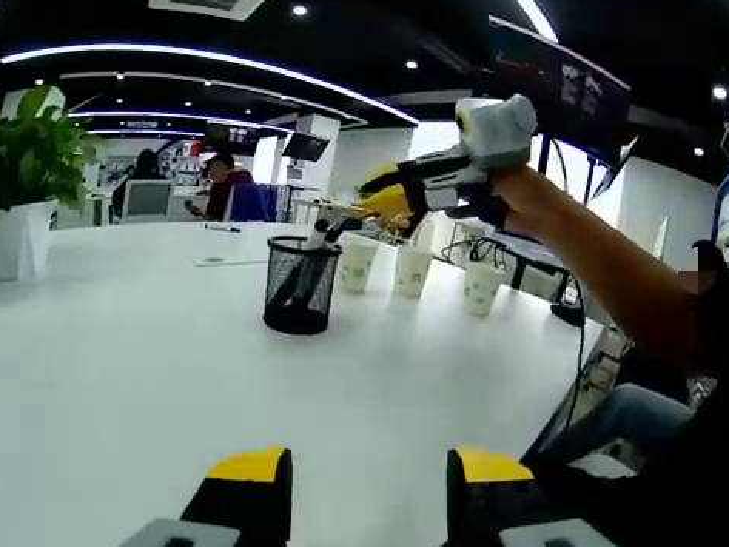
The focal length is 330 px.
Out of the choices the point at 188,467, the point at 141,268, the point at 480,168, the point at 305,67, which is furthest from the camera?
the point at 305,67

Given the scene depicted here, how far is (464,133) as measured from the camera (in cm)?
29.5

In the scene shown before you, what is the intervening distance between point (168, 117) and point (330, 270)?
718.0 cm

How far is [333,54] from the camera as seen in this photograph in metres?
3.90

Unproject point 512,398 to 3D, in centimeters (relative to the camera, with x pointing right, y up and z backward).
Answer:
(15.5, -12.6, -29.6)

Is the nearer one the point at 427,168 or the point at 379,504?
the point at 379,504

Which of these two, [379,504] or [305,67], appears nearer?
[379,504]

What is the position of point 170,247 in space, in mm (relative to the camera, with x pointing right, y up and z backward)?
(-452, 73, -666)

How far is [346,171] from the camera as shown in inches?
254.74

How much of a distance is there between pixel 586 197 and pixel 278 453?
199.7 cm

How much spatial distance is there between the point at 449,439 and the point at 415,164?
11.18 inches

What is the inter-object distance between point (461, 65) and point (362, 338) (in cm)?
462.2

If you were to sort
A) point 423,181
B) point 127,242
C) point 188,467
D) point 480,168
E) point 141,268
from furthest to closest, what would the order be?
point 127,242, point 141,268, point 423,181, point 480,168, point 188,467

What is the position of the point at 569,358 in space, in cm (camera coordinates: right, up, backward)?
(32.5, -12.4, -42.9)

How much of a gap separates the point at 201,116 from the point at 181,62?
6.971 ft

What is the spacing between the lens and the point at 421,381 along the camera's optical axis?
0.31 m

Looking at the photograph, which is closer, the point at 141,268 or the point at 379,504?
the point at 379,504

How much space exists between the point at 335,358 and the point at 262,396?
10.2cm

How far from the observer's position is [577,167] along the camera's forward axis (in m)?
3.65

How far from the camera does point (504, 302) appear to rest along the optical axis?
2.243 ft

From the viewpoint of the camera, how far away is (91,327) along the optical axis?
269 millimetres

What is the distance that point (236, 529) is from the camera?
55 mm

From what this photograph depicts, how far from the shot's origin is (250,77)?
4698 millimetres
